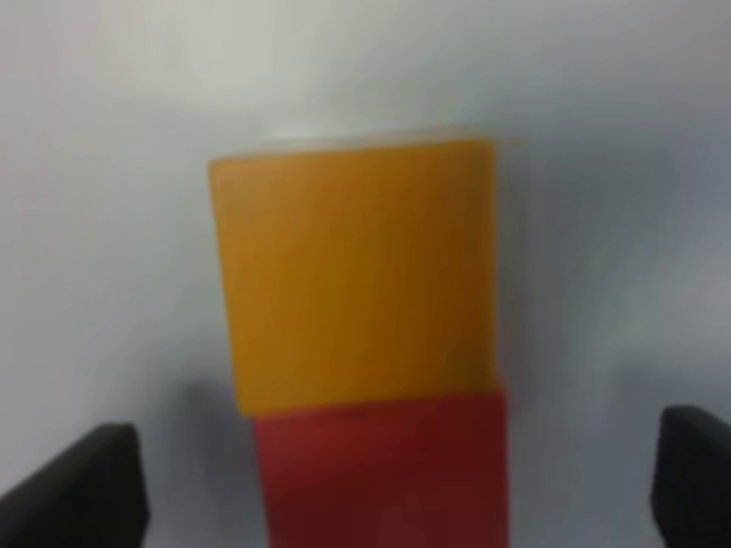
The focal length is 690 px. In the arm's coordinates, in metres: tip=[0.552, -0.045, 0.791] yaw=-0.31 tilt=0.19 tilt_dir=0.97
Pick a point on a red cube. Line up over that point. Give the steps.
Red cube: at (384, 468)
Going straight down, the gripper lands at: (382, 448)
Offset right in the picture ≈ 0.000 m
Offset up in the picture ≈ -0.001 m
Picture right, in the arm's axes = (cos(yaw), sin(yaw)) = (cos(-0.31), sin(-0.31)) = (0.952, -0.305)
Picture up, in the arm's axes = (-sin(yaw), cos(yaw)) = (0.305, 0.952)
Move = offset right * picture right + offset up * picture up = 0.000 * (0.952, -0.305) + (-0.001) * (0.305, 0.952) = (0.000, -0.001) m
Target = tip + move = (0.552, -0.045) + (0.000, -0.001) = (0.552, -0.046) m
Length of the move = sqrt(0.000^2 + (-0.001)^2) = 0.001 m
Lined up already (within 0.02 m)? 0.001 < 0.02, so yes
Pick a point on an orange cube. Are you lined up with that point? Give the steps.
Orange cube: at (360, 274)
Going straight down, the gripper lands at: (382, 448)
Offset right in the picture ≈ -0.005 m
Offset up in the picture ≈ 0.032 m
Picture right, in the arm's axes = (cos(yaw), sin(yaw)) = (cos(-0.31), sin(-0.31)) = (0.952, -0.305)
Picture up, in the arm's axes = (-sin(yaw), cos(yaw)) = (0.305, 0.952)
Move = offset right * picture right + offset up * picture up = -0.005 * (0.952, -0.305) + 0.032 * (0.305, 0.952) = (0.005, 0.032) m
Target = tip + move = (0.552, -0.045) + (0.005, 0.032) = (0.557, -0.013) m
Length of the move = sqrt(0.005^2 + 0.032^2) = 0.032 m
Lined up (within 0.02 m)? 0.032 >= 0.02, so no
